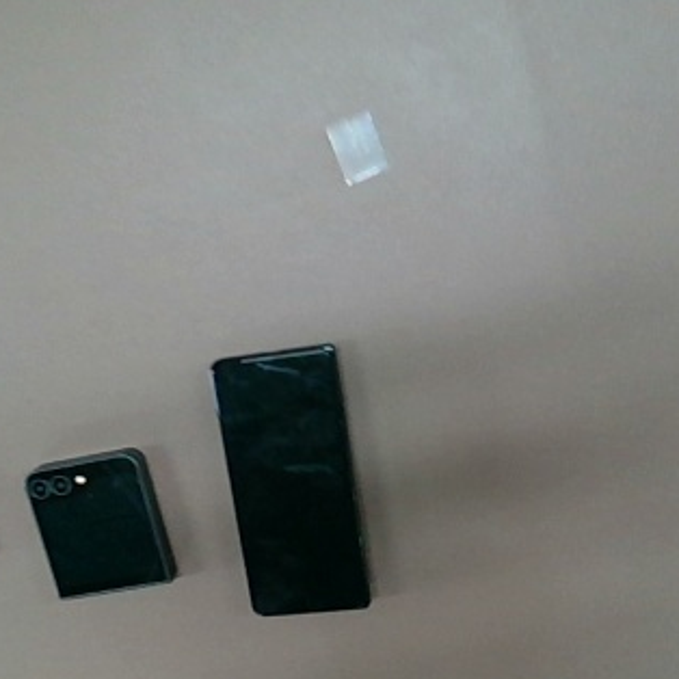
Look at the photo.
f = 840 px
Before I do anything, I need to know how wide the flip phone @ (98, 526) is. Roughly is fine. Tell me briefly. That'd be about 74 mm.
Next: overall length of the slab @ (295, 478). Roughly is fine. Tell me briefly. It comes to about 153 mm.
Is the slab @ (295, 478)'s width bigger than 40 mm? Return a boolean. true
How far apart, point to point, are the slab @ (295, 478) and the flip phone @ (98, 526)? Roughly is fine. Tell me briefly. 122 mm
